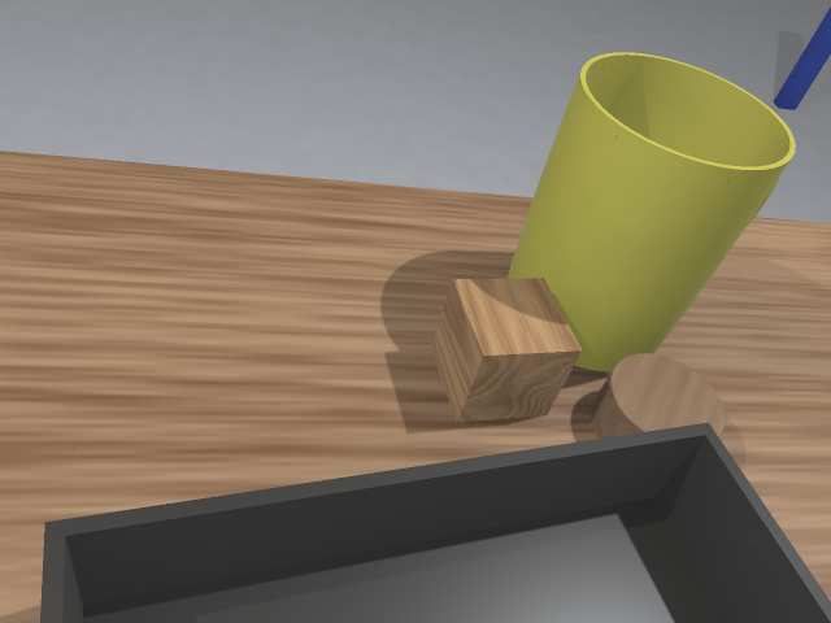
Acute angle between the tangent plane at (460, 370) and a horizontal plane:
90°
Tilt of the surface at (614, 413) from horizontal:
89°
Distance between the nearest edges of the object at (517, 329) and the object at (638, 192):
0.6 centimetres
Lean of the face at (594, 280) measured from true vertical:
2°
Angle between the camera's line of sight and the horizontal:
43°
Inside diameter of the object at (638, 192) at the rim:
8.5 centimetres
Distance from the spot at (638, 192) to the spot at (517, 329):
6.9 centimetres
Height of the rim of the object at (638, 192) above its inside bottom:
11.4 centimetres
